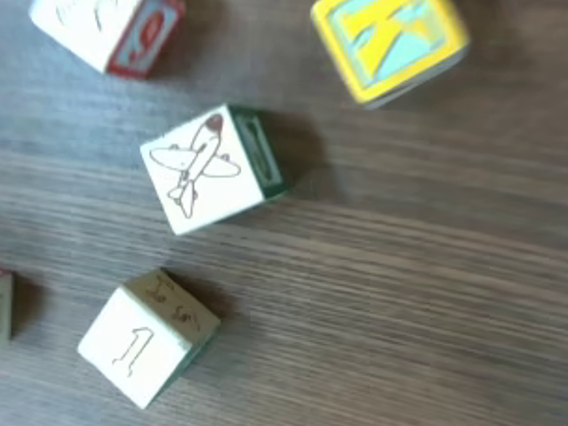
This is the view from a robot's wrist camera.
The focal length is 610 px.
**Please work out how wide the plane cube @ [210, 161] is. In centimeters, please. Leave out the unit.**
3.8

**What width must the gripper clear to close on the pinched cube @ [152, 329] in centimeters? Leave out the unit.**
3.3

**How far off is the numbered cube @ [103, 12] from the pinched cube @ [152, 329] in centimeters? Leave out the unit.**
9.9

